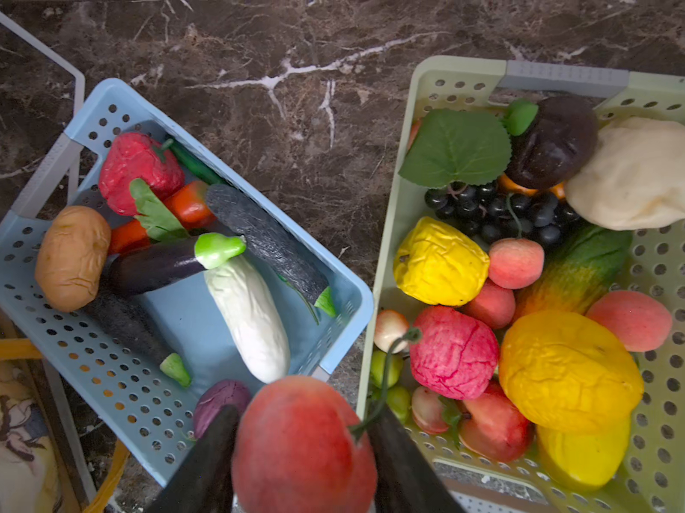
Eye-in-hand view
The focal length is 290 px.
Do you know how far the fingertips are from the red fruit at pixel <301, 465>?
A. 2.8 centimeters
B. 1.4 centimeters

A. 2.8 centimeters

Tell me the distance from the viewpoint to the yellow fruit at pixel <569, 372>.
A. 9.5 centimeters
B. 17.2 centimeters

B. 17.2 centimeters

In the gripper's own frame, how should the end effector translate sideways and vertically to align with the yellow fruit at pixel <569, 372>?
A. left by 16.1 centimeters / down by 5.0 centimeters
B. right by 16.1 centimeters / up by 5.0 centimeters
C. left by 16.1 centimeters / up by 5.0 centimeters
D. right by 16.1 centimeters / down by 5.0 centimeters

D. right by 16.1 centimeters / down by 5.0 centimeters

